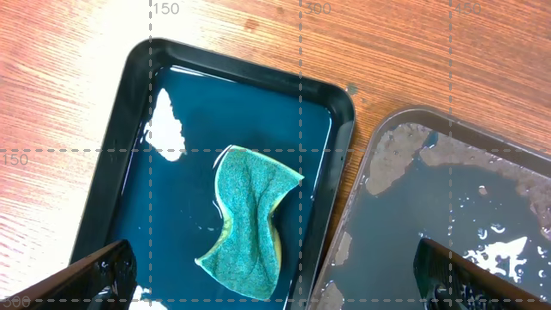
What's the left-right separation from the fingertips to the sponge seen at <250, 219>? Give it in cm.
left 2.1 cm
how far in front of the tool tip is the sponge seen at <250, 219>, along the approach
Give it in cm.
10.9 cm
